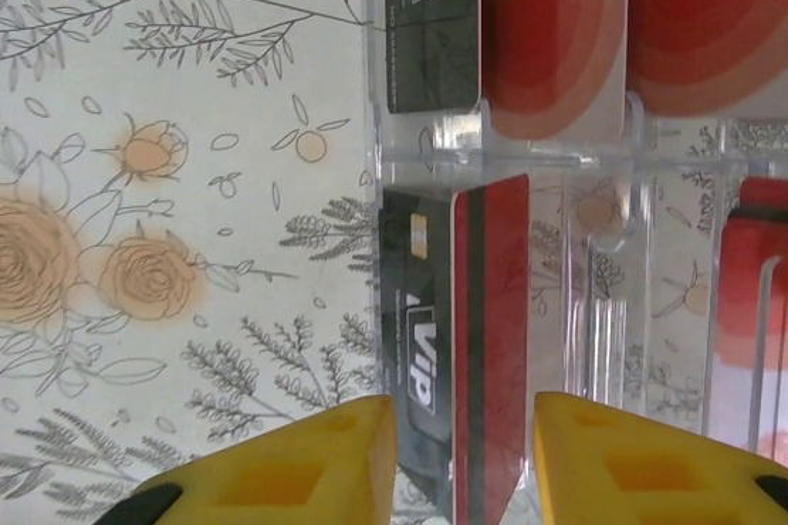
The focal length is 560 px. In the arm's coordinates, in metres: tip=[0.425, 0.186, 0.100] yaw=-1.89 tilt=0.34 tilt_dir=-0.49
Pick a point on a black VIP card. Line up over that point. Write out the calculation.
Black VIP card: pixel (419, 336)
Spot straight below the gripper: (452, 333)
Gap right in the image ≈ -0.008 m
Gap up in the image ≈ -0.005 m
Image right, in the arm's axes = (cos(yaw), sin(yaw)) = (cos(-1.89), sin(-1.89)) = (-0.314, -0.949)
Image up, in the arm's axes = (-sin(yaw), cos(yaw)) = (0.949, -0.314)
Move = gap right × image right + gap up × image up = -0.008 × (-0.314, -0.949) + (-0.005) × (0.949, -0.314) = (-0.002, 0.009) m
Target = tip + move = (0.425, 0.186) + (-0.002, 0.009) = (0.423, 0.195) m
Distance to move = √((-0.002)² + 0.009²) = 0.009 m
Lined up already (within 0.02 m)? 0.009 < 0.02, so yes
